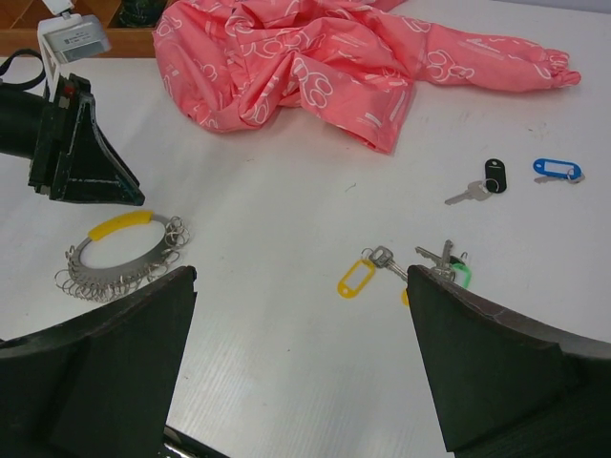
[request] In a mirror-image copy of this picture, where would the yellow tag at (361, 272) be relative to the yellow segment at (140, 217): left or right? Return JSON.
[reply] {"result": "left"}
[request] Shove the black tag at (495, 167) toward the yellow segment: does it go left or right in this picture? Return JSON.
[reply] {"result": "left"}
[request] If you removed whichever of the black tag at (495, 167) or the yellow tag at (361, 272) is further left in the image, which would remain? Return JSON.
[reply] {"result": "the black tag"}
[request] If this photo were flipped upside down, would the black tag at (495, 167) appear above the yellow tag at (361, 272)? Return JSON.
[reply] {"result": "no"}
